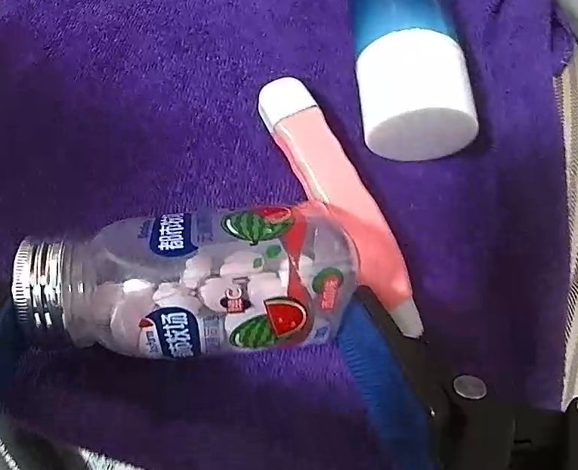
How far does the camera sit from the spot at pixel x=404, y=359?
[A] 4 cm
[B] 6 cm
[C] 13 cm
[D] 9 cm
D
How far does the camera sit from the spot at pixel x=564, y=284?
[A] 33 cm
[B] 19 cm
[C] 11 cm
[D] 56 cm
C
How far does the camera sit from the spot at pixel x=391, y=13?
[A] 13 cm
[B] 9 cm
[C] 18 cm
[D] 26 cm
A
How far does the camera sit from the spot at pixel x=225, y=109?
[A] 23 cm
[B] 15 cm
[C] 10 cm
B
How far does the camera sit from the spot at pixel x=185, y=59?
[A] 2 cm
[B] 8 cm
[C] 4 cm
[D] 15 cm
D
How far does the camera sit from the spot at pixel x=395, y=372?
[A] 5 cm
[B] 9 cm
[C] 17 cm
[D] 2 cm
B
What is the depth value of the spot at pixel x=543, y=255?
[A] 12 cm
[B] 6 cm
A
